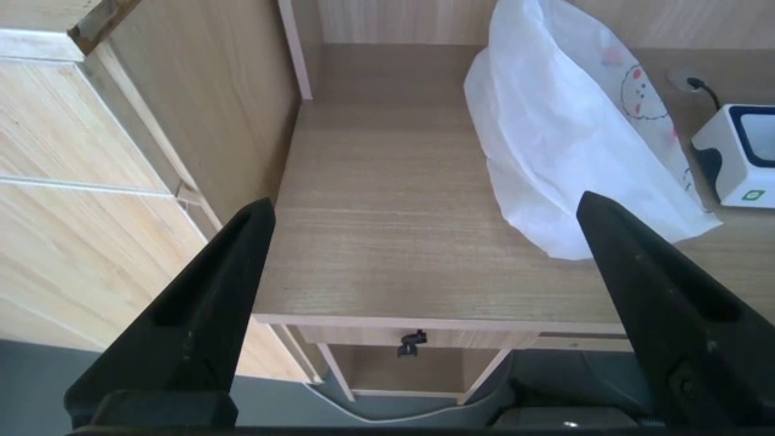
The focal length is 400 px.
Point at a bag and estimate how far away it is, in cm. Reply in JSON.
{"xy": [574, 122], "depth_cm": 39.6}
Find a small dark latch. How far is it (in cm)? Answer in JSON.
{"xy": [413, 339], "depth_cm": 44.0}
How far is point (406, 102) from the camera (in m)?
0.588
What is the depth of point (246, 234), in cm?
10.9
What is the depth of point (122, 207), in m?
0.378
